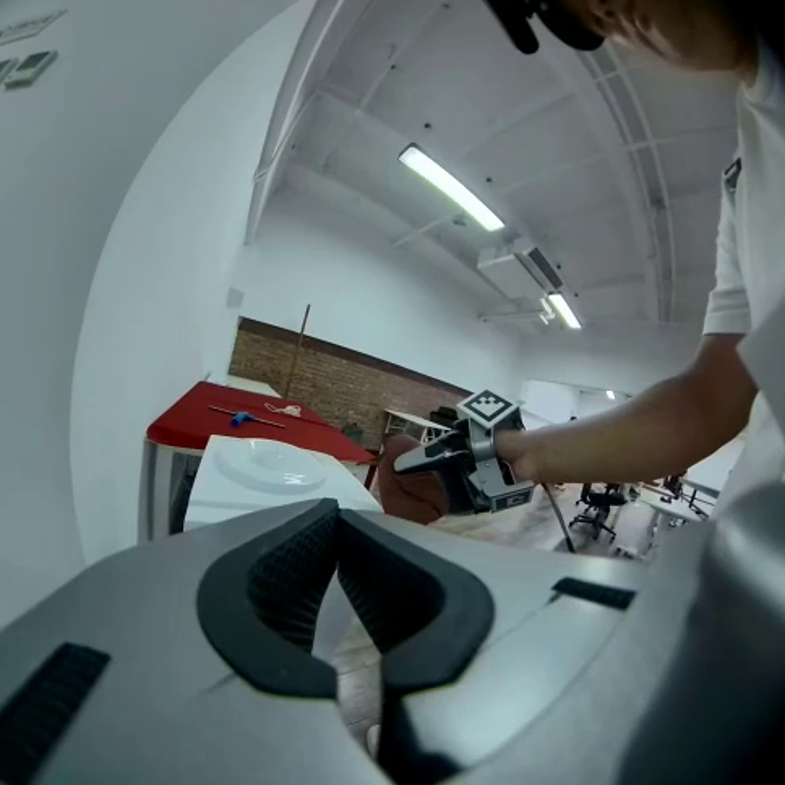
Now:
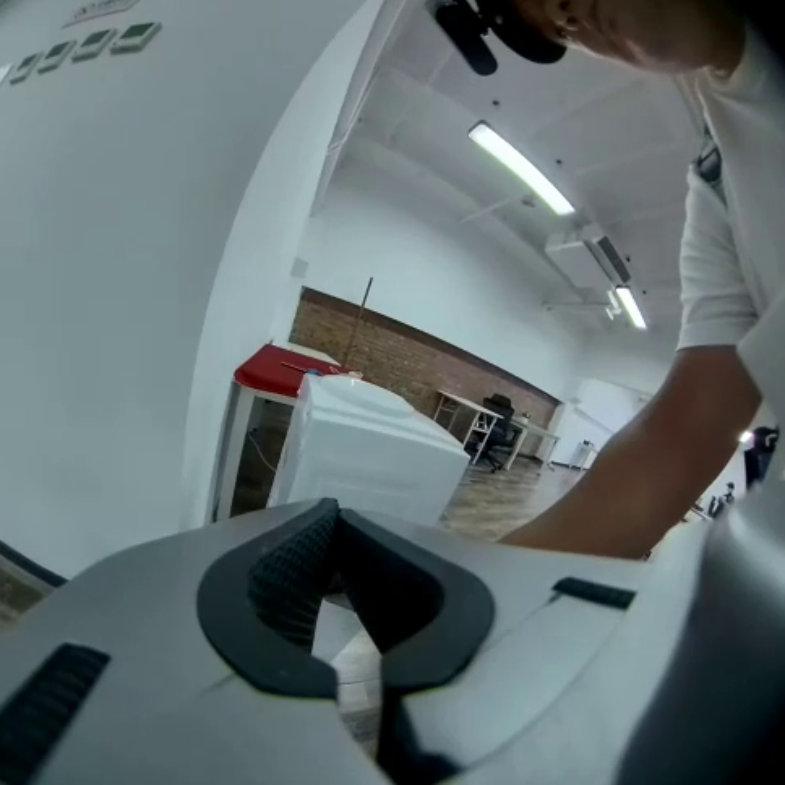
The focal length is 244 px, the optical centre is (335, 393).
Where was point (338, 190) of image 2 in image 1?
[272, 218]
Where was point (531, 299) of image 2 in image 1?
[467, 313]
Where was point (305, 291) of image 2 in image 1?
[243, 321]
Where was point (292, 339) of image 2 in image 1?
[232, 371]
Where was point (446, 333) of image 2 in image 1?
[388, 353]
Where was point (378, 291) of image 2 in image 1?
[316, 317]
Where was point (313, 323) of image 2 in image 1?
[253, 353]
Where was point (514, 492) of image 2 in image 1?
hidden
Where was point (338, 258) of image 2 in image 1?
[274, 286]
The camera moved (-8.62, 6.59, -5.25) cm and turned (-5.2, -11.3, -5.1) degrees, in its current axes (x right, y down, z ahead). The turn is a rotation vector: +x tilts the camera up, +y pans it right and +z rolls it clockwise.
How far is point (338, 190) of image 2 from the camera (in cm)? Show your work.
Match in image 1: (272, 218)
Lens distortion: too large to triangulate
Estimated depth: about 227.5 cm
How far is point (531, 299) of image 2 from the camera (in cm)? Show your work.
Match in image 1: (467, 313)
Lens distortion: too large to triangulate
Estimated depth: about 299.6 cm
